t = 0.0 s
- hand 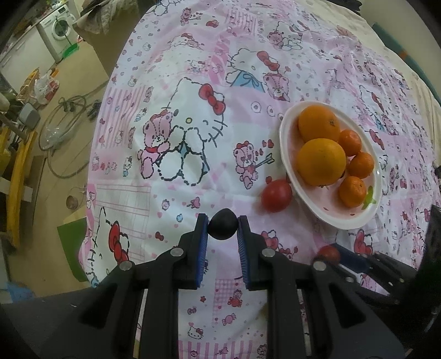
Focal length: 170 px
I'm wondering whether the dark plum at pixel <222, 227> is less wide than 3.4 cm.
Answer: yes
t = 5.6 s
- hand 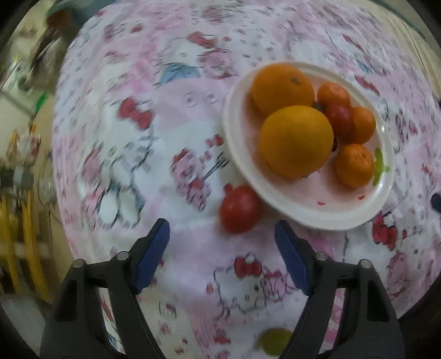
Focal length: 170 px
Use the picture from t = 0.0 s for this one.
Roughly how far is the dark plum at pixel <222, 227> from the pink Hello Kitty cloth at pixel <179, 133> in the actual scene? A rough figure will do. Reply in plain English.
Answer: The real-world distance between the dark plum at pixel <222, 227> and the pink Hello Kitty cloth at pixel <179, 133> is approximately 12 cm.
